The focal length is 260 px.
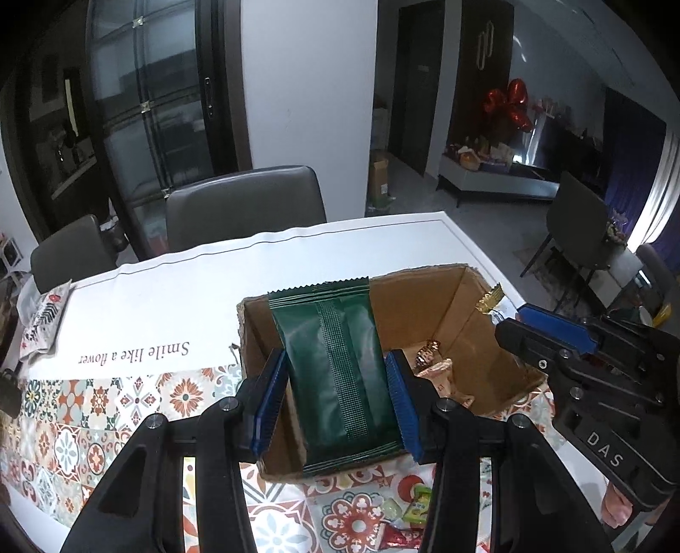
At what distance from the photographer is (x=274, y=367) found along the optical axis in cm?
10.4

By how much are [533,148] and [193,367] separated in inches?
143.08

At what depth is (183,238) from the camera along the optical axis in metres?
0.514

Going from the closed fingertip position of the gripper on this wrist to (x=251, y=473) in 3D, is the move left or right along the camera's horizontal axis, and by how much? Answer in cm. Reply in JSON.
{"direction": "left", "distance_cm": 9.6}

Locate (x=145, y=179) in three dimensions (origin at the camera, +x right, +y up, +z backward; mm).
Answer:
(-1022, 589, -1031)

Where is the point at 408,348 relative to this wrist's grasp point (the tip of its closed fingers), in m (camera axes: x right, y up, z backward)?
(0.097, -0.045, -0.205)

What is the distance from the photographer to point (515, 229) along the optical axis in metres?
1.943

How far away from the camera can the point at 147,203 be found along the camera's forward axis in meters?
1.137

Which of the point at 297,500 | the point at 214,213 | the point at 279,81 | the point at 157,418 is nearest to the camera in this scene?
the point at 157,418

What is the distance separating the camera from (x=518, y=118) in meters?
1.539

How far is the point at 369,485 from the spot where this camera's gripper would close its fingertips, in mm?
209

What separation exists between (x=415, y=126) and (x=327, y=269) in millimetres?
2828

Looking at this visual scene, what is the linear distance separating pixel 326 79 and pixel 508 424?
1.269 meters

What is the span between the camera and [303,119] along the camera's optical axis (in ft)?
3.285

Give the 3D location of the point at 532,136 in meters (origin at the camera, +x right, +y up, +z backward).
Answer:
(2.293, 1.793, -2.017)

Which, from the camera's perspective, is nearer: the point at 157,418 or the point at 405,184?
the point at 157,418

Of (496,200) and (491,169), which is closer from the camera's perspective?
(491,169)

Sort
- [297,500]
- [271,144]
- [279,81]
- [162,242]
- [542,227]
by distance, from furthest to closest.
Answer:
[542,227], [162,242], [271,144], [279,81], [297,500]

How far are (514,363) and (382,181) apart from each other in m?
1.365

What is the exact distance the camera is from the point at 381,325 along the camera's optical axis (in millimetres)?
282

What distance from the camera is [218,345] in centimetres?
34.8

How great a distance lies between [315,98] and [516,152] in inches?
97.01

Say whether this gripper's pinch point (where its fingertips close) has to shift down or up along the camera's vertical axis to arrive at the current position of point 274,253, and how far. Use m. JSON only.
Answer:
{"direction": "up", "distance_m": 0.103}

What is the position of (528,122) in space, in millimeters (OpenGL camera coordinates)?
(1786, 1551, -1550)

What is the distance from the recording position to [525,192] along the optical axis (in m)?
2.116

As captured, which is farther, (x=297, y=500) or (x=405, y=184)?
(x=405, y=184)

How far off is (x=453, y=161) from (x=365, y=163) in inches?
47.71
